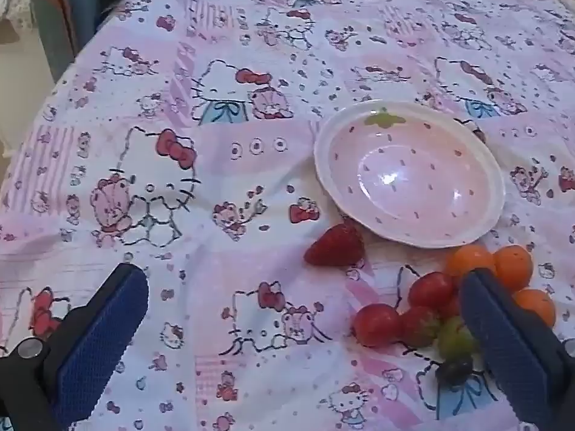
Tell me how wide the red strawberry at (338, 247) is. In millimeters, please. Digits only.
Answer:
41
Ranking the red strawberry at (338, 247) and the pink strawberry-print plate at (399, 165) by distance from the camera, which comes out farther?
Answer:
pink strawberry-print plate
